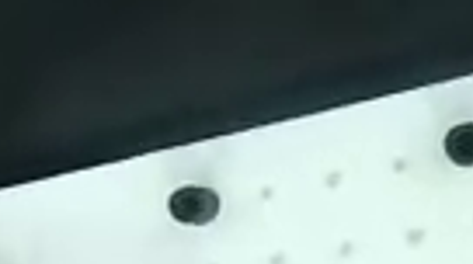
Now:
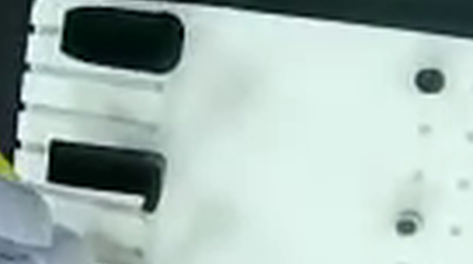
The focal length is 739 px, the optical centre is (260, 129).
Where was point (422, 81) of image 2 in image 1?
[183, 208]
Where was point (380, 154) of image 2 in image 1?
out of view
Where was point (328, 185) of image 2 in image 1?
out of view
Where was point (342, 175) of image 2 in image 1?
out of view
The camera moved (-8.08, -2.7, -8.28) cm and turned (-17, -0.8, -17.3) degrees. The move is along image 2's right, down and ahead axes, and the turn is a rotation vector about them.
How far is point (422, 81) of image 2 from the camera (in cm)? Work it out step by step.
Same point in image 1: (183, 208)
Lens distortion: small
Without the rotation = (183, 208) rotated by (17, 0.8, 17.3) degrees = (205, -35)
Shift in x = 205 − 422 = -217 px
Pixels from centre = 205 − 260 = -55 px
Depth = (focal length × move right − pixels from centre × move ahead) / shift = (739 × (-8.08) − (-55) × (-8.28)) / (-217) = (-5971.12 − 455.4) / (-217) = -6426.52 / (-217) = 29.6 cm
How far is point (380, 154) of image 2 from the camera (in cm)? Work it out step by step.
Same point in image 1: out of view, so can't triangulate
Depth ≈ 30.5 cm
